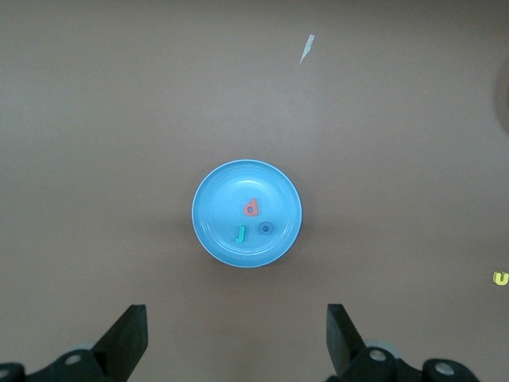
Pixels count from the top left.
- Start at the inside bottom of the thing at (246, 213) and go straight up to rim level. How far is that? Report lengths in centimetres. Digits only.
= 2.0
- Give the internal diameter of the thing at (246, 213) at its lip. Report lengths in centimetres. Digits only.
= 18.6
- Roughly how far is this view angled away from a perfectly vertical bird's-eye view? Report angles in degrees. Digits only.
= 6
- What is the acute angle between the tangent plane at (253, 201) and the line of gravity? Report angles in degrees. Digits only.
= 87
